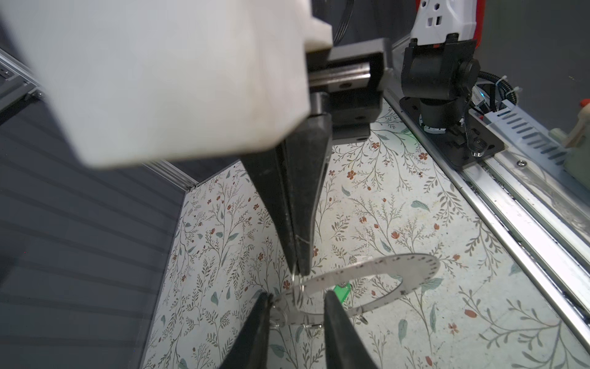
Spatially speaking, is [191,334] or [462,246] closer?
[462,246]

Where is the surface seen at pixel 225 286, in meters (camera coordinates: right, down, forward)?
(-0.152, 0.207, 0.451)

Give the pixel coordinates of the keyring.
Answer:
(415, 265)

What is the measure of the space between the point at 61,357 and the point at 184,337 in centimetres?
21.7

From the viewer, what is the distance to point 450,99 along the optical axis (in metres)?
0.294

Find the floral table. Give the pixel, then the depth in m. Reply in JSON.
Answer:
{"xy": [398, 197], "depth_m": 0.354}

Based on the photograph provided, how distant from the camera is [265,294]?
9.4 centimetres

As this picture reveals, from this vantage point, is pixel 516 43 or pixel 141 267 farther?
pixel 141 267

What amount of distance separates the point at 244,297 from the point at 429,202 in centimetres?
37.2

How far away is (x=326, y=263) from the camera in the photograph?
361mm

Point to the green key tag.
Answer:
(341, 291)

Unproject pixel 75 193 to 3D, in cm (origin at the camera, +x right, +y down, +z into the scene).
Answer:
(-54.3, 2.1, 50.9)

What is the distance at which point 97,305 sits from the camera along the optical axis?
46.7cm

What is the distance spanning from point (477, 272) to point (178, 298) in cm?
59.4

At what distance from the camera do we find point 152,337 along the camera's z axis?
0.489 meters

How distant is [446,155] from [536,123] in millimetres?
119

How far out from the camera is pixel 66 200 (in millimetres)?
489

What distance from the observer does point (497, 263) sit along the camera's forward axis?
0.824ft

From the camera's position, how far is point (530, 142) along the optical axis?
295 mm

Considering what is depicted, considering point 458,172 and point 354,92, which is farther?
point 458,172
